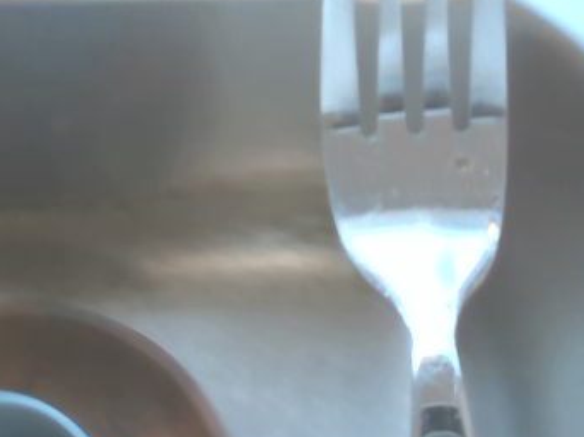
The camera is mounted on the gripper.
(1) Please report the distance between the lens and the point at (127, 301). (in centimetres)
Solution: From the viewpoint of this photo, the point at (127, 301) is 46.3 cm away.
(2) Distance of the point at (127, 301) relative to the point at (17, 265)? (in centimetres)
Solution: Straight-line distance, the point at (17, 265) to the point at (127, 301): 5.2 cm.
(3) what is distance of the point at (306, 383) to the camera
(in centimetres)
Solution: The point at (306, 383) has a depth from the camera of 45.8 cm.
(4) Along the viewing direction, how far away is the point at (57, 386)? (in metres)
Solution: Relative to the camera, the point at (57, 386) sits at a depth of 0.421 m.
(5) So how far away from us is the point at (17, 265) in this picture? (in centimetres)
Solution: The point at (17, 265) is at a depth of 46.5 cm.
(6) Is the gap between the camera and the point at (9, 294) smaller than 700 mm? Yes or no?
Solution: Yes
